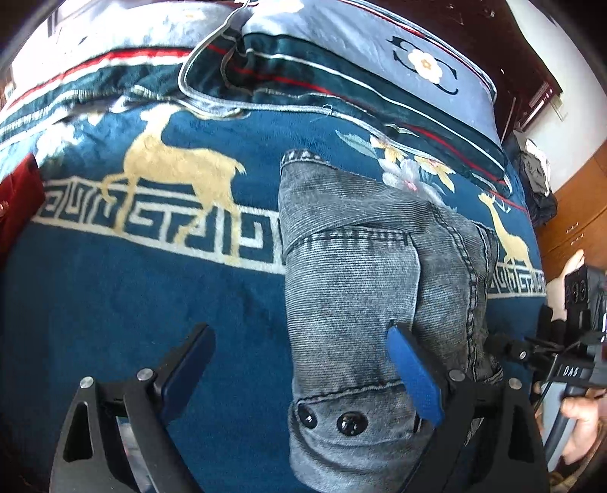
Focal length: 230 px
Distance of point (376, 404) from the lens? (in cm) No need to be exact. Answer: approx. 9 centimeters
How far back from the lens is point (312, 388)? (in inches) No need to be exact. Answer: approx. 4 inches
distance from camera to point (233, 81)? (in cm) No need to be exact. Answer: approx. 25 centimeters
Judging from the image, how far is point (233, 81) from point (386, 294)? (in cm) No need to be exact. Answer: approx. 33 centimeters
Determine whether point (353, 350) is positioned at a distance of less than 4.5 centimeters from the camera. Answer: no
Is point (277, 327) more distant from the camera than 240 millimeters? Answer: no
